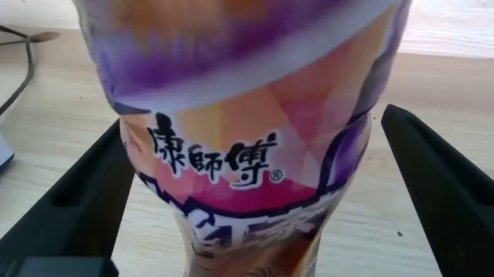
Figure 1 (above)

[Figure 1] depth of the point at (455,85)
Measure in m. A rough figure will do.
0.36 metres
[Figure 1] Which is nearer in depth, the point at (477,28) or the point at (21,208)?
The point at (21,208)
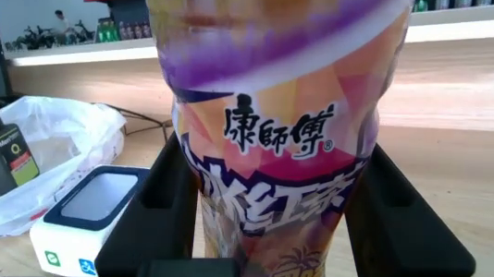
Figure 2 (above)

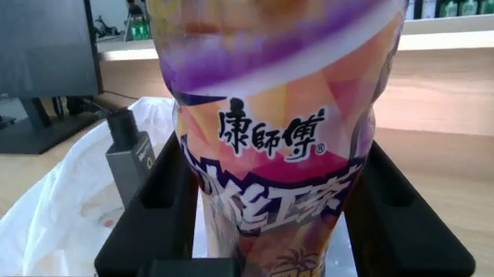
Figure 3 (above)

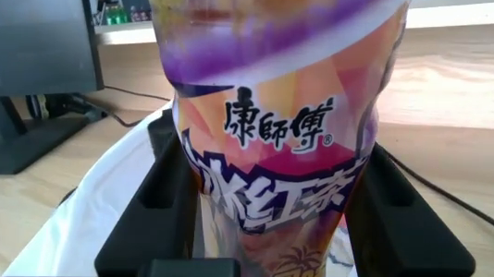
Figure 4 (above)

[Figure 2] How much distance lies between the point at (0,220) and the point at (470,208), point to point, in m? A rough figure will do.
0.55 metres
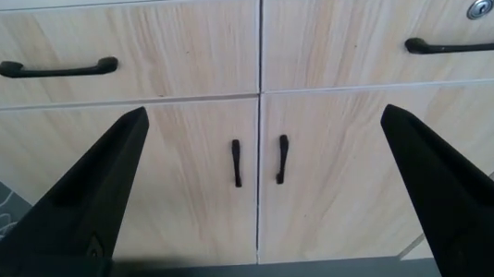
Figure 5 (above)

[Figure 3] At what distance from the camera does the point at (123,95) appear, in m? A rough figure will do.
0.72 metres
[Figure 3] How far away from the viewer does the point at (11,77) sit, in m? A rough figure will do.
0.60 metres
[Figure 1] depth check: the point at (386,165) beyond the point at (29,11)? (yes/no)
No
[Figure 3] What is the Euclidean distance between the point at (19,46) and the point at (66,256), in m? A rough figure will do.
0.45 metres
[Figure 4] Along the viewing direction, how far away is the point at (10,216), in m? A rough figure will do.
0.40 metres
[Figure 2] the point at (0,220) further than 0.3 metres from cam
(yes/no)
Yes
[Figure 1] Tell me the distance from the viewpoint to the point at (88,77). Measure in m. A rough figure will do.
0.40 metres
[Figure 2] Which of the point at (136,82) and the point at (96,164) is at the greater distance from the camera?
The point at (136,82)
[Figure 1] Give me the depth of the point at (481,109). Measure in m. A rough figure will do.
0.33 metres
